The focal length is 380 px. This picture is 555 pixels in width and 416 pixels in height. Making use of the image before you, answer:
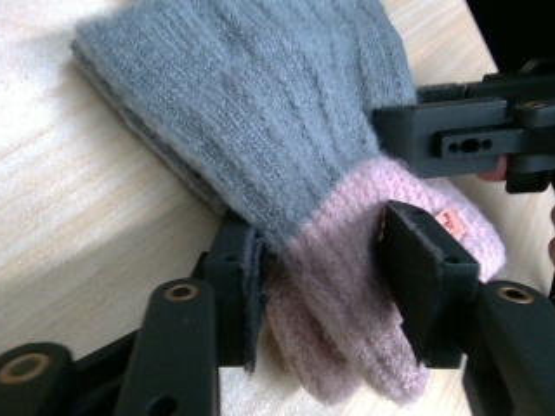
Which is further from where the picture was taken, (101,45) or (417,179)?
(417,179)

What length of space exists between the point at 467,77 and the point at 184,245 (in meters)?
0.221

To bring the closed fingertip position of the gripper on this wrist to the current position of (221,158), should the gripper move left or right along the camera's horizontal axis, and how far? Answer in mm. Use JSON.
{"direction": "left", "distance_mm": 28}

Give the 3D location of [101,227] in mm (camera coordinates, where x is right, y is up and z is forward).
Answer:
(-41, -5, 90)

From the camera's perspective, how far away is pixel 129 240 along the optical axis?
0.093 m

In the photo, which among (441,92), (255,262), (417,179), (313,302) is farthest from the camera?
(441,92)

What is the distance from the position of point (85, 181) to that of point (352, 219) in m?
0.068

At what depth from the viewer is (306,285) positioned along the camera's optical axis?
0.329 ft

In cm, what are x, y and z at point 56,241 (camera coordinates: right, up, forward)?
(-4.8, -0.7, 8.4)

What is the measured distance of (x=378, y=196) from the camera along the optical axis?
11.5cm

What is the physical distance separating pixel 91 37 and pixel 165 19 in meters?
0.019

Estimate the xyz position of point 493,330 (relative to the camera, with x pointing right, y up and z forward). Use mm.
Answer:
(35, -20, 60)

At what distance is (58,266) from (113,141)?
33 mm

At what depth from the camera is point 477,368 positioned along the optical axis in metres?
0.066

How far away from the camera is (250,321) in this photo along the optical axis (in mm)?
73

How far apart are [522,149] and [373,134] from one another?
0.149 ft

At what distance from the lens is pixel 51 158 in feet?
0.285

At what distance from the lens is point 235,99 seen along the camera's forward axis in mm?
102

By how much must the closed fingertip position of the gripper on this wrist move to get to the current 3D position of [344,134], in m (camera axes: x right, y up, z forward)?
(0.007, 0.031, 0.004)

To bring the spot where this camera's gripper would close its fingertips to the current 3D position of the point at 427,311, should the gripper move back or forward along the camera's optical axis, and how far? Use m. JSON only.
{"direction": "back", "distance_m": 0.040}

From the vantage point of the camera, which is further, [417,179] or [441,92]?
[441,92]

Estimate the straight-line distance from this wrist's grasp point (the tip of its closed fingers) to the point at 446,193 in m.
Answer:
0.044

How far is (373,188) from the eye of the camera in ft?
0.375

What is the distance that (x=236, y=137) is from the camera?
100mm

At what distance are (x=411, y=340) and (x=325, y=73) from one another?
81 mm

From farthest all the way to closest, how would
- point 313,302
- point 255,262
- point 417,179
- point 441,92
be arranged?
1. point 441,92
2. point 417,179
3. point 313,302
4. point 255,262
